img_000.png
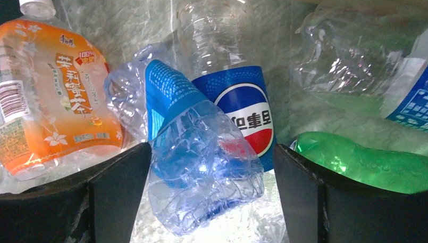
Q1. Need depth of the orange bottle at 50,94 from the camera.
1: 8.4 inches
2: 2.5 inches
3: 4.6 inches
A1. 1

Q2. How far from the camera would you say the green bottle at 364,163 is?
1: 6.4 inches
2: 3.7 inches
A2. 1

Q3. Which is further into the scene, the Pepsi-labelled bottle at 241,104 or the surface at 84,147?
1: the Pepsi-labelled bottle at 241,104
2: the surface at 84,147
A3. 2

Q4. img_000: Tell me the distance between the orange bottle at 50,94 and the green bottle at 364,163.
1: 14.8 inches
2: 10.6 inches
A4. 2

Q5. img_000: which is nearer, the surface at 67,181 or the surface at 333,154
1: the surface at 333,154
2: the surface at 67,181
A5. 2

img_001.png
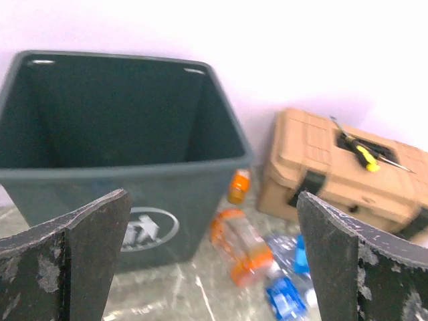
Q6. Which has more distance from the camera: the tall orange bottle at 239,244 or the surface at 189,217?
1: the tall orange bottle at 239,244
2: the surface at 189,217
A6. 1

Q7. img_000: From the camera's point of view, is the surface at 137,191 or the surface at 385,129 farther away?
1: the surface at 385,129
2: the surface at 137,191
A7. 1

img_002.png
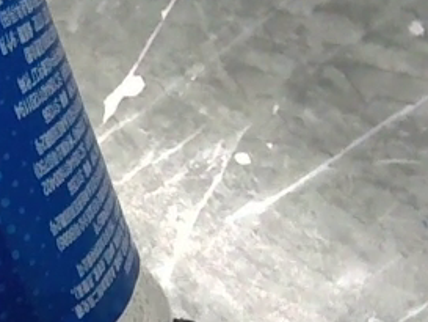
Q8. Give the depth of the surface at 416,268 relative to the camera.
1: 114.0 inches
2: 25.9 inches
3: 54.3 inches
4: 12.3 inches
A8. 4

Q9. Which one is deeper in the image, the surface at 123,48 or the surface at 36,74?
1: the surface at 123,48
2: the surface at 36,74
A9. 1

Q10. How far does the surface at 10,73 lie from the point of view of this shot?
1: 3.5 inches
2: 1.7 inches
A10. 1

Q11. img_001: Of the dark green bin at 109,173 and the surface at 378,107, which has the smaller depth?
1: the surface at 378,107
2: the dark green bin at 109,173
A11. 2

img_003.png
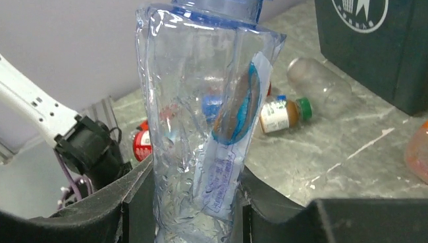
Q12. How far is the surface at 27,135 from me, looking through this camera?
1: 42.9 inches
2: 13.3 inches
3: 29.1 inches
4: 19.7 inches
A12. 3

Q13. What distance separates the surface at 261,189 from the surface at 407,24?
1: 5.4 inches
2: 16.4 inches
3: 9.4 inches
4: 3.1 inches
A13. 2

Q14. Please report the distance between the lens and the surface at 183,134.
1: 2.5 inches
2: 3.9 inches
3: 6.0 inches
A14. 2

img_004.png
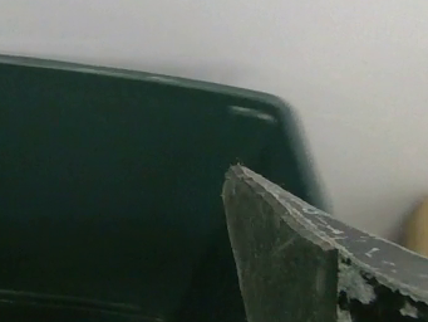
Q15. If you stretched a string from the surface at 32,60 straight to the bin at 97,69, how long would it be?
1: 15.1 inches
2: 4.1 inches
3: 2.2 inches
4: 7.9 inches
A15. 3

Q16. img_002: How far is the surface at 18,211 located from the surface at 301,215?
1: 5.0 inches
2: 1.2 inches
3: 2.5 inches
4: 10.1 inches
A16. 4

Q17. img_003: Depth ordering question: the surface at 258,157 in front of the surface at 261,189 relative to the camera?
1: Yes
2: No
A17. 2

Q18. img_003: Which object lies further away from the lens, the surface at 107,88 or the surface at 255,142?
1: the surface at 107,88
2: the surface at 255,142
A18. 1

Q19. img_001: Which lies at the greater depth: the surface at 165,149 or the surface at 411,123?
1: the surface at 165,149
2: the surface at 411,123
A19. 2

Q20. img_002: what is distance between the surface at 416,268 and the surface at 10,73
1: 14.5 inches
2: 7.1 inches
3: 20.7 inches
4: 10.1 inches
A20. 4

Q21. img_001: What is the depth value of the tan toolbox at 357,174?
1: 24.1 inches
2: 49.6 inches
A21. 1

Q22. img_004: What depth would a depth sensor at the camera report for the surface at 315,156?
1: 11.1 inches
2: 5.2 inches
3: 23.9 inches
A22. 3

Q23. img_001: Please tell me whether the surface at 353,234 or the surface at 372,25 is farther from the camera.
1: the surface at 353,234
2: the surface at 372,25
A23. 2

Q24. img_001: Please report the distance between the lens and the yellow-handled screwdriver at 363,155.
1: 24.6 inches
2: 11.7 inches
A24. 1

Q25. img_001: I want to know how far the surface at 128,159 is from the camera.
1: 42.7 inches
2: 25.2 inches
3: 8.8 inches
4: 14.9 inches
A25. 2

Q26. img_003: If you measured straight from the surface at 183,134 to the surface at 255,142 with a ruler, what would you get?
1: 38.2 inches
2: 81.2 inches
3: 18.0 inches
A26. 3

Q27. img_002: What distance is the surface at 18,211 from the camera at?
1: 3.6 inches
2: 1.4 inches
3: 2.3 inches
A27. 1

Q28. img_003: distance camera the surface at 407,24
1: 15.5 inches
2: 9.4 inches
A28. 1

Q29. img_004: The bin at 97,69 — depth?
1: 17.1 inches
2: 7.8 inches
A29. 1

